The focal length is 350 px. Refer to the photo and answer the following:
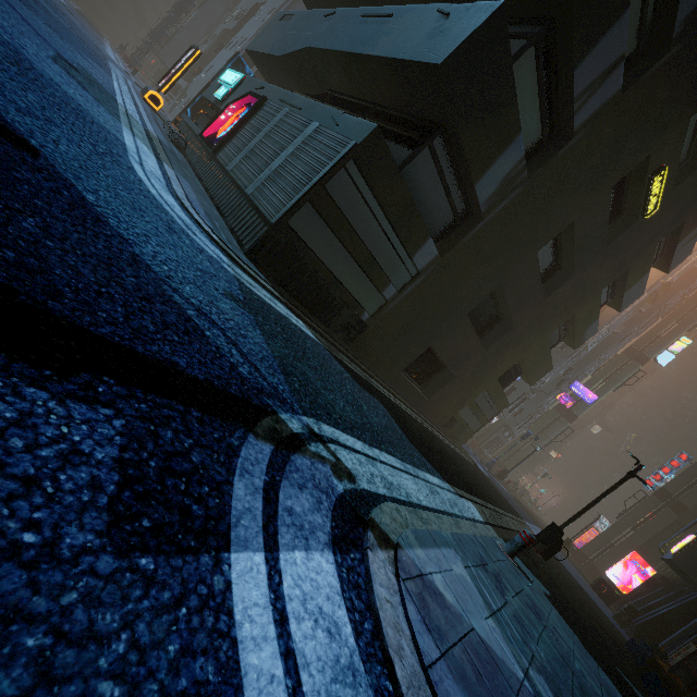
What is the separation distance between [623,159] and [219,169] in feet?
39.1

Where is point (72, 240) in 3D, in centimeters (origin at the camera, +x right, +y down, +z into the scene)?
(-172, -67, 217)

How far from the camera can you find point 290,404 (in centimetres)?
312

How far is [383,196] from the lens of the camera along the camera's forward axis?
7504mm

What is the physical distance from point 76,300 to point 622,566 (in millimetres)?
46289

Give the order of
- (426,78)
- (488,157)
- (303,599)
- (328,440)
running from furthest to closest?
(488,157) → (426,78) → (328,440) → (303,599)

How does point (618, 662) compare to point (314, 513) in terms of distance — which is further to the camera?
point (618, 662)

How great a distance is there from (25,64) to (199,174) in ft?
19.8

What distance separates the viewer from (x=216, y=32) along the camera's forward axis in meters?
33.5

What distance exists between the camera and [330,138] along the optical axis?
7.07m

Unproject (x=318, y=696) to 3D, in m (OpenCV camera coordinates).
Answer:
(-0.11, 1.25, 1.25)

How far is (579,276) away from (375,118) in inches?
403

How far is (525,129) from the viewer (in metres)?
8.77

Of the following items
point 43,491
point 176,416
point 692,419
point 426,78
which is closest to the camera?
point 43,491

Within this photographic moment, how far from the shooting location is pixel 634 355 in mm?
35656

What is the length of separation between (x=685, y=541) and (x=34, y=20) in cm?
3038

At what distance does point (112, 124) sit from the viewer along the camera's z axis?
595 cm

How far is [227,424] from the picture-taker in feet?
6.76

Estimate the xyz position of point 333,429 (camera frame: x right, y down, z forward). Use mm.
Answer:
(-151, 835, 3588)

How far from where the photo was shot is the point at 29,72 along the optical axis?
416 centimetres

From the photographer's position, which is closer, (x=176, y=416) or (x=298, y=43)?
(x=176, y=416)

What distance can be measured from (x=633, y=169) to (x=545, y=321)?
19.6 ft
